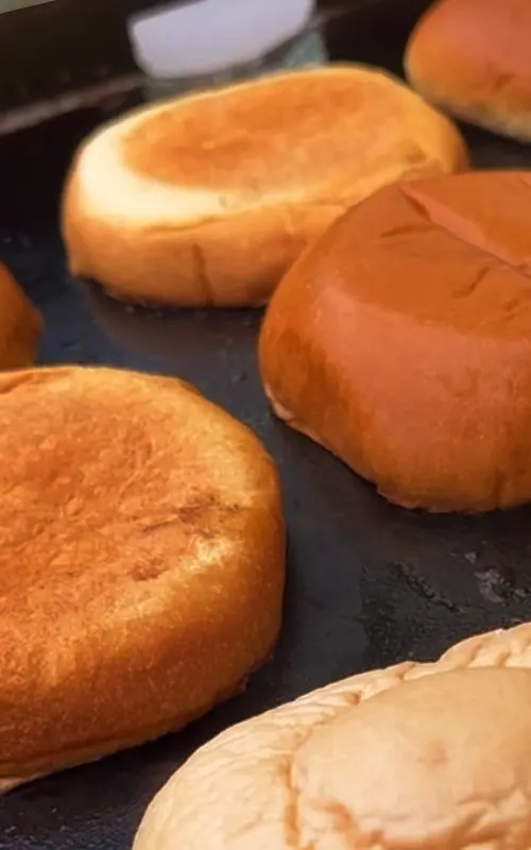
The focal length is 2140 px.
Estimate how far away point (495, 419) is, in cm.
46.0
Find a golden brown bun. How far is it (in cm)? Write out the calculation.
Position in the image: (241, 181)
Endpoints: (66, 244), (432, 111)
Apparent span = √((432 - 66)² + (244 - 111)²) = 389 px
Actual span ≈ 10.0 cm
Depth = focal length × actual span / apparent span = 2140 × 10.0 / 389 = 55.0 cm
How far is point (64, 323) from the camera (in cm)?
54.5
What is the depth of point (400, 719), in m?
0.364
